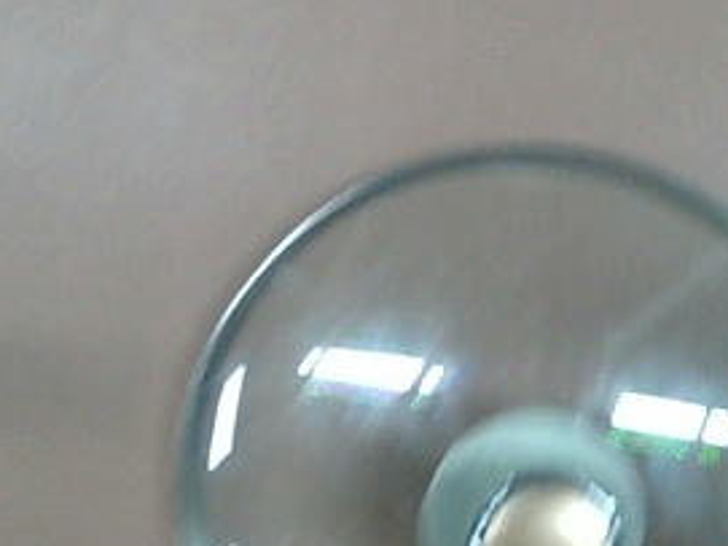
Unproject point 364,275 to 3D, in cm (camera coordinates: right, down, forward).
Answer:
(0.0, 0.1, 36.6)

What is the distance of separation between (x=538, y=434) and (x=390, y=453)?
66 mm

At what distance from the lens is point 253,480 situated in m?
0.374

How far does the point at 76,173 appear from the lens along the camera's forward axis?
36.8 centimetres

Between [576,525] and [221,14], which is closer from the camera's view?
[576,525]

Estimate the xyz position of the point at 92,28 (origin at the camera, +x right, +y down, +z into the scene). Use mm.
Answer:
(-96, -86, 363)

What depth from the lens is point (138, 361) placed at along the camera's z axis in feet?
1.221

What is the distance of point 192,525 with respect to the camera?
37.6 cm

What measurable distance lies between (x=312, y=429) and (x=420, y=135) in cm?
11.0

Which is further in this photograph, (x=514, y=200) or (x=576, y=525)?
(x=514, y=200)

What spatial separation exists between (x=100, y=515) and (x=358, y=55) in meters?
0.189

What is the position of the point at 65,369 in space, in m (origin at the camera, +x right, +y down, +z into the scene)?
(-0.107, 0.035, 0.374)

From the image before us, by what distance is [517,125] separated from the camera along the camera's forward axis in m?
0.360

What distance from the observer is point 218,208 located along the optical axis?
0.367 m

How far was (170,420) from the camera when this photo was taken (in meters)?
0.374

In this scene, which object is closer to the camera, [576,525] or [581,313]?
[576,525]

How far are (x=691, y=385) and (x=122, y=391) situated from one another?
0.201 meters

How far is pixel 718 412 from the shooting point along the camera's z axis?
36.5 cm

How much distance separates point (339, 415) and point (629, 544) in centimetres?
11.1

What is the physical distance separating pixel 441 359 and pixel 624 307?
66 mm

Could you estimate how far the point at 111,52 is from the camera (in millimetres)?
363
